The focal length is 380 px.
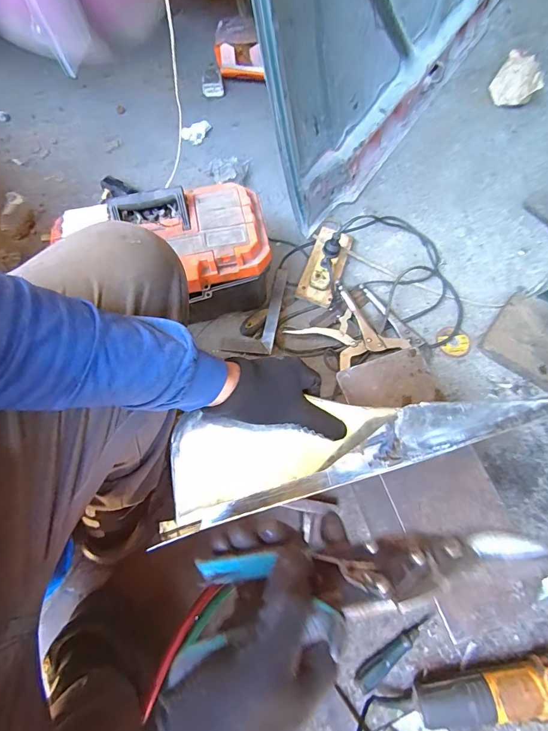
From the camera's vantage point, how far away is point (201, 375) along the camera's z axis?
34.6 centimetres

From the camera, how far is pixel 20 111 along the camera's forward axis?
3.592 ft

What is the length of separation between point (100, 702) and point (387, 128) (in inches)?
49.58

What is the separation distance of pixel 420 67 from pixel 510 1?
0.75 meters

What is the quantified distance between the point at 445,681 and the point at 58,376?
681mm

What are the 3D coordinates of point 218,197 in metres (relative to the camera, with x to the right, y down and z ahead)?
(-0.104, -0.316, 0.696)

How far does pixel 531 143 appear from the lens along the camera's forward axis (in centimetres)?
100.0

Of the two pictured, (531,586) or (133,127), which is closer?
(531,586)

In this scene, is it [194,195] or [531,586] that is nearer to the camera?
[531,586]

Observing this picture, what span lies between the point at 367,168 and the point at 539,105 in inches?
22.61

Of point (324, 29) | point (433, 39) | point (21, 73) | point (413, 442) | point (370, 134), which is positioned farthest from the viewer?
point (21, 73)

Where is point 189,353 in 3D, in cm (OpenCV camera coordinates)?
(-7.6, -1.1, 34.0)

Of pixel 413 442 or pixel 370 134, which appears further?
pixel 370 134

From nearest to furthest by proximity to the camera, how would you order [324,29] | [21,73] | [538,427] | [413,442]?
[413,442] < [324,29] < [538,427] < [21,73]

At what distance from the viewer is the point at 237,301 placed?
0.77 m

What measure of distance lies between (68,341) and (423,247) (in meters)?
0.83

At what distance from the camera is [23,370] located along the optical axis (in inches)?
10.88

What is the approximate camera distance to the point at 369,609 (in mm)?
231

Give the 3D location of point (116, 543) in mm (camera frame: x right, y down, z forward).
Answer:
(-234, 264, 572)

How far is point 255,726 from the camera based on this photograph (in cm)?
20.0

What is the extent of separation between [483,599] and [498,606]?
0.62 inches

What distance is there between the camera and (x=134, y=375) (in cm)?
32.3

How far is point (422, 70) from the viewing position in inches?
37.12
